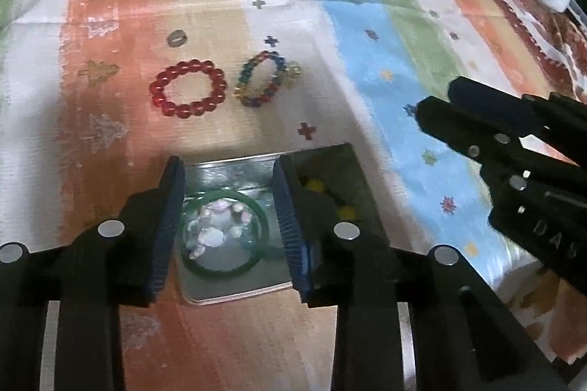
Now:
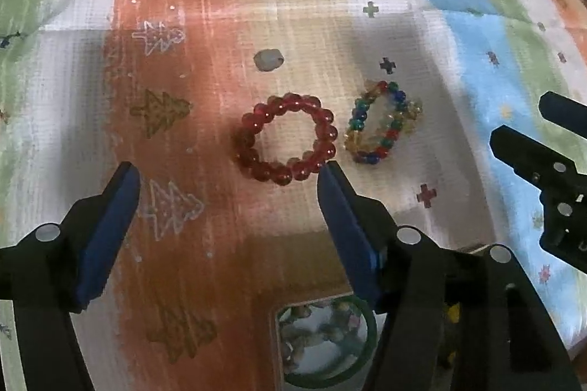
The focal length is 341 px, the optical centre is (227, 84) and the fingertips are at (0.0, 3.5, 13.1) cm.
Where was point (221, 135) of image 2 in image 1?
[140, 86]
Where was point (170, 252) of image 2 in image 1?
[102, 161]
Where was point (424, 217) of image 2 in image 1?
[306, 146]
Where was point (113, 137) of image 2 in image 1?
[65, 91]
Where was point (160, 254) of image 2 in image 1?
[94, 163]
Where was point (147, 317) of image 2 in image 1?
[84, 211]
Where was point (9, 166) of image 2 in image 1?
out of view
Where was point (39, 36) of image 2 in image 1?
[12, 26]
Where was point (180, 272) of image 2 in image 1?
[109, 176]
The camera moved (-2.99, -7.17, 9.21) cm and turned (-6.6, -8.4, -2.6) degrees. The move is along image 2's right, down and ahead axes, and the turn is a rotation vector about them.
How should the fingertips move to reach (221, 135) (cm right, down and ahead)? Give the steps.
Same point in image 1: (140, 86)
Lens distortion: small
Without the rotation = (140, 86) rotated by (6.6, 8.4, 2.6) degrees = (192, 44)
Parallax in y = 44 - 135 = -91 px
Pixels from centre = 44 - 84 = -40 px
Depth = (focal length * move down - pixels from centre * move ahead) / parallax = (341 * (-7.17) - (-40) * 9.21) / (-91) = (-2444.97 - (-368.4)) / (-91) = -2076.57 / (-91) = 22.8 cm
Right of the camera = (x - centre x) * depth / focal length = (221 - 227) * 22.8 / 341 = -0.4 cm
Down from the camera = (y - centre y) * depth / focal length = (135 - 84) * 22.8 / 341 = 3.4 cm
Offset = (right, down, depth) - fingertips = (-0.4, 3.4, 22.8) - (0.0, 3.5, 13.1) = (-0.4, -0.1, 9.7) cm
Would the fingertips close on that exact spot? no
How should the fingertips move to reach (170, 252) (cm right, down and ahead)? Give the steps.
Same point in image 1: (102, 161)
Lens distortion: too large to triangulate
Estimated depth ≈ 18.6 cm
Right of the camera ≈ -3.5 cm
Down from the camera ≈ 10.2 cm
Offset = (right, down, depth) - fingertips = (-3.5, 10.2, 18.6) - (0.0, 3.5, 13.1) = (-3.5, 6.7, 5.5) cm
Would the fingertips close on that exact spot? no
